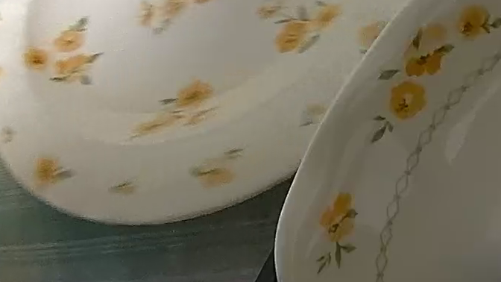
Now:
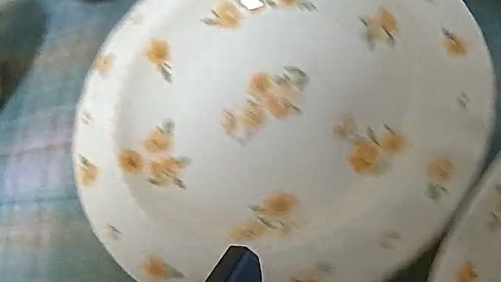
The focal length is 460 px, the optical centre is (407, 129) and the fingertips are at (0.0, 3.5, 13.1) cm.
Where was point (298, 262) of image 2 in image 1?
[203, 150]
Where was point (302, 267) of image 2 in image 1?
[206, 156]
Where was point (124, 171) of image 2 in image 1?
[28, 70]
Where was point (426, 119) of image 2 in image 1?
out of view
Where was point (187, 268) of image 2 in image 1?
[82, 168]
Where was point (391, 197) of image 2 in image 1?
[317, 70]
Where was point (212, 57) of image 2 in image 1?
out of view
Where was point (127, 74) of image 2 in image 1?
out of view
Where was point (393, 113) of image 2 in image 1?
out of view
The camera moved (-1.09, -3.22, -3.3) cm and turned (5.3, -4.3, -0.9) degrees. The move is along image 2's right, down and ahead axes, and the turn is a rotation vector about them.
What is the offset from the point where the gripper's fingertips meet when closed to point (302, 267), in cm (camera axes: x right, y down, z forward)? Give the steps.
In image 1: (206, 156)
Lens distortion: too large to triangulate
Estimated depth: about 16.0 cm
Right of the camera: about -3.8 cm
Down from the camera: about 5.1 cm
Offset = (right, down, depth) - fingertips = (-3.8, 5.1, 16.0) - (0.0, 3.5, 13.1) = (-3.8, 1.6, 2.9) cm
Between the fingers? no
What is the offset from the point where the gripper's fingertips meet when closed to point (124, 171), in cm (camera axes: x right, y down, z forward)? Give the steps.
In image 1: (28, 70)
Lens distortion: too large to triangulate
Estimated depth: about 18.1 cm
Right of the camera: about -12.9 cm
Down from the camera: about 1.9 cm
Offset = (right, down, depth) - fingertips = (-12.9, 1.9, 18.1) - (0.0, 3.5, 13.1) = (-12.9, -1.6, 5.0) cm
Between the fingers? no
